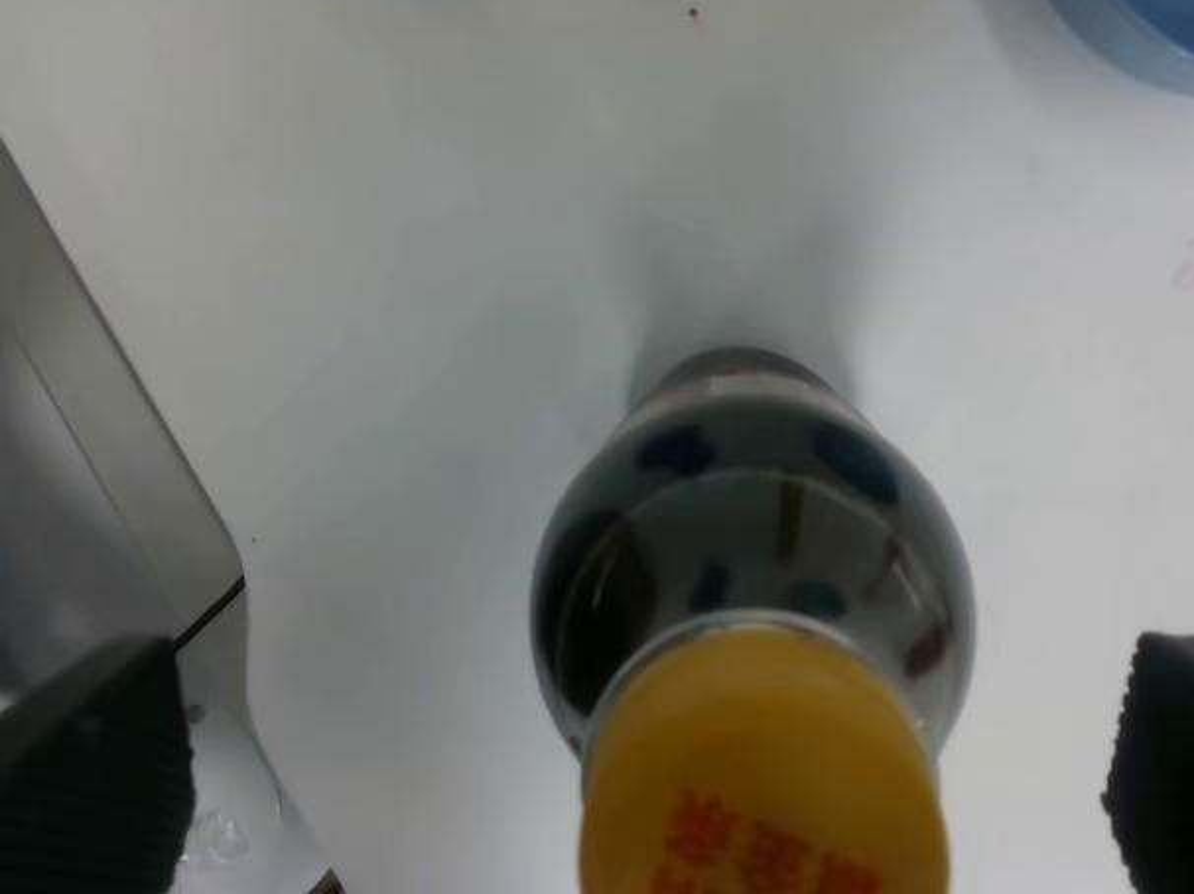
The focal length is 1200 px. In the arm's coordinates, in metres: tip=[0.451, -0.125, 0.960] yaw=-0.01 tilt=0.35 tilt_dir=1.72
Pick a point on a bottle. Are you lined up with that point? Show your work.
Bottle: at (759, 540)
Going straight down, the gripper lands at: (659, 721)
Gap right in the image ≈ 0.012 m
Gap up in the image ≈ 0.014 m
Image right, in the arm's axes = (cos(yaw), sin(yaw)) = (cos(-0.01), sin(-0.01)) = (1.000, -0.010)
Image up, in the arm's axes = (-sin(yaw), cos(yaw)) = (0.010, 1.000)
Move = gap right × image right + gap up × image up = 0.012 × (1.000, -0.010) + 0.014 × (0.010, 1.000) = (0.012, 0.014) m
Target = tip + move = (0.451, -0.125) + (0.012, 0.014) = (0.463, -0.111) m
Distance to move = √(0.012² + 0.014²) = 0.018 m
Lined up (within 0.02 m)? 0.018 < 0.02, so yes
